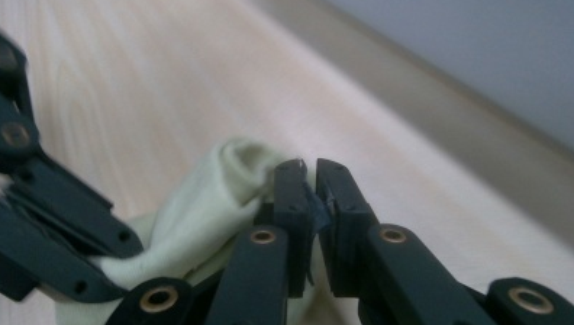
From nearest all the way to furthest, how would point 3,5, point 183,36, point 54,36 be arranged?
point 183,36 < point 54,36 < point 3,5

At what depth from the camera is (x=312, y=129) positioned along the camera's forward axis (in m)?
0.16

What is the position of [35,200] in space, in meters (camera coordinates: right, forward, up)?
(-0.062, 0.075, -0.009)

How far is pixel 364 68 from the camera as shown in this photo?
0.560 ft

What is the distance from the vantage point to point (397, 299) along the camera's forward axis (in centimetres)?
5.1

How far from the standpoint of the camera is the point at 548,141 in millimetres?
132

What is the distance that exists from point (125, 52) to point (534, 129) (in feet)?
0.79

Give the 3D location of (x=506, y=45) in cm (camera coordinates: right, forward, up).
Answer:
(8.3, 12.0, 4.4)

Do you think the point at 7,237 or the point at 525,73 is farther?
the point at 525,73

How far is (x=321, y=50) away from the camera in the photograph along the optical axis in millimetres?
184

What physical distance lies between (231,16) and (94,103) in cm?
10.6

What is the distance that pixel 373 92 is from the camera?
161 mm

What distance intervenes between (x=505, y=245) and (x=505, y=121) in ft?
0.19

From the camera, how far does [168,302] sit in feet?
0.17

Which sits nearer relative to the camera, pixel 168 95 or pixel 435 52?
pixel 435 52

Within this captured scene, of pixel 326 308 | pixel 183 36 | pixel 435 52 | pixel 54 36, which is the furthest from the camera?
pixel 54 36

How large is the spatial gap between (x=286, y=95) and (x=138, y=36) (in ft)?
0.43

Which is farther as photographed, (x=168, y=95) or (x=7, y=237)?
(x=168, y=95)

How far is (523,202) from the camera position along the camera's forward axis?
4.78 inches

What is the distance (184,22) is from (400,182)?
7.28 inches

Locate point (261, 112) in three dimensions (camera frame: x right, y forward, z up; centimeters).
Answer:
(-1.3, 16.7, 2.7)

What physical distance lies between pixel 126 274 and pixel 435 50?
6.12 inches

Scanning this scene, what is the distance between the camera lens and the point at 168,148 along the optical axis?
16.5cm
